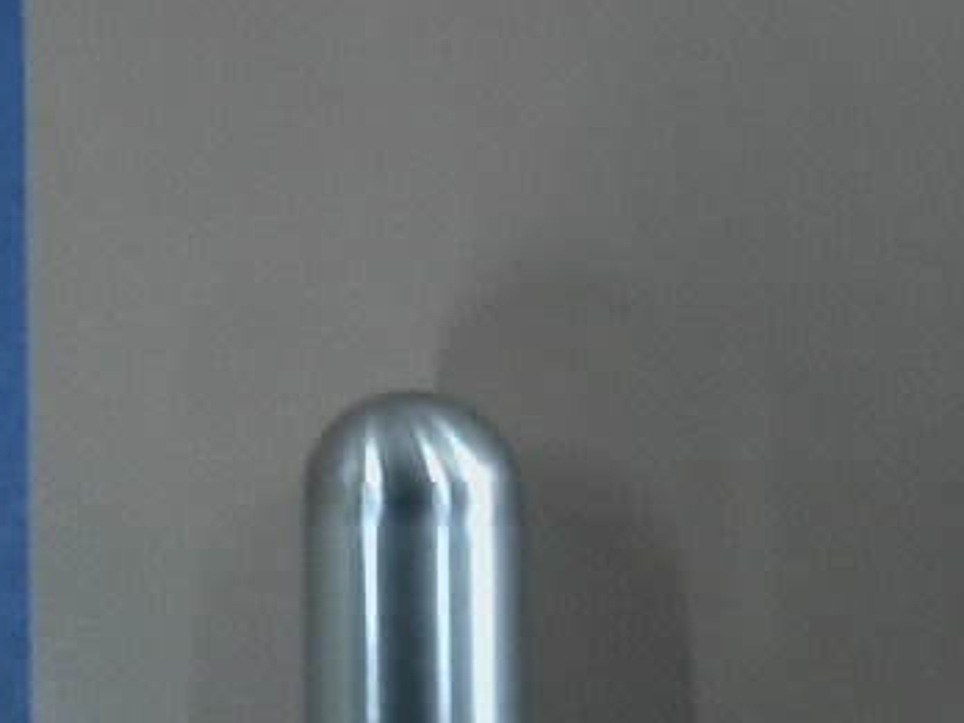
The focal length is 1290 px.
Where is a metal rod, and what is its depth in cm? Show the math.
Pixel: (416, 671)
Opposite edges: (309, 627), (519, 625)
Span in the image = √((519 - 309)² + (627 - 625)²) = 210 px
Physical span ≈ 2.4 cm
Distance = focal length · physical span / span in the image = 1290 · 2.4 / 210 = 14.7 cm
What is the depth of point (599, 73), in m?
0.162
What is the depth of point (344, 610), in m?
0.143
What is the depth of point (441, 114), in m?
0.165
